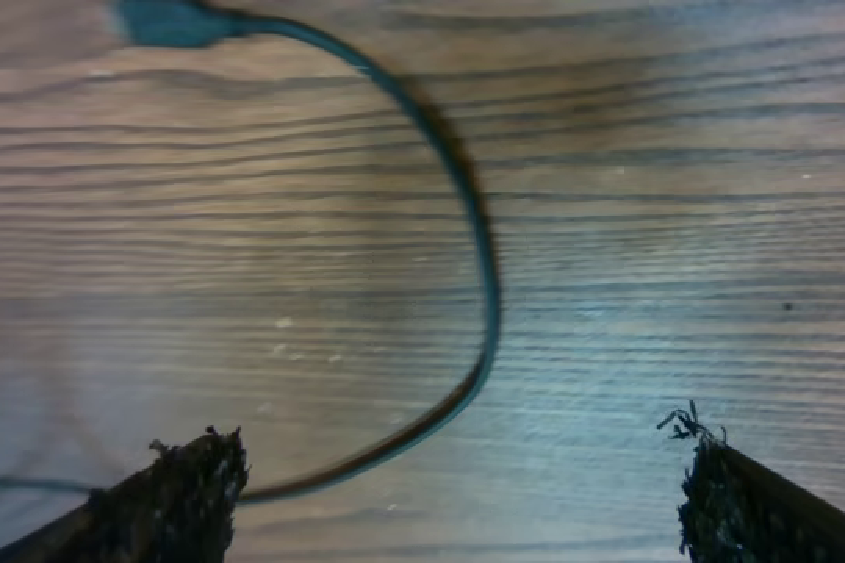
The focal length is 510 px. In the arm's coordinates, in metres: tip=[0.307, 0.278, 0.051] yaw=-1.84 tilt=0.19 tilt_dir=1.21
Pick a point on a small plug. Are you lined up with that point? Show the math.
Small plug: pixel (183, 24)
Spot straight below the gripper: (507, 322)
Error right in the picture ≈ -0.088 m
Error up in the picture ≈ 0.077 m
Picture right, in the arm's axes = (cos(yaw), sin(yaw)) = (cos(-1.84), sin(-1.84)) = (-0.266, -0.964)
Picture up, in the arm's axes = (-sin(yaw), cos(yaw)) = (0.964, -0.266)
Move = error right × picture right + error up × picture up = -0.088 × (-0.266, -0.964) + 0.077 × (0.964, -0.266) = (0.098, 0.064) m
New position = tip + move = (0.307, 0.278) + (0.098, 0.064) = (0.405, 0.342) m
Distance to move = √(0.098² + 0.064²) = 0.117 m
Lined up (within 0.02 m)? 0.117 ≥ 0.02, so no
